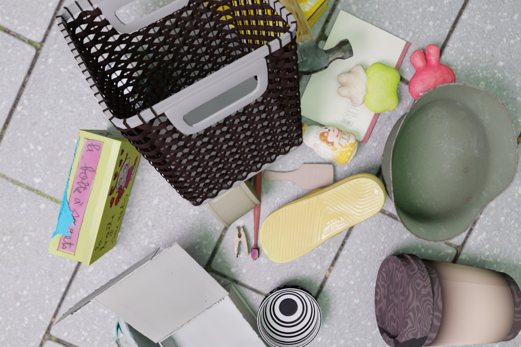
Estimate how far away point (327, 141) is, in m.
0.791
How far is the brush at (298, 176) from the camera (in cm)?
85.3
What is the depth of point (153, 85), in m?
0.791
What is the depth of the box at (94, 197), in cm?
77.8
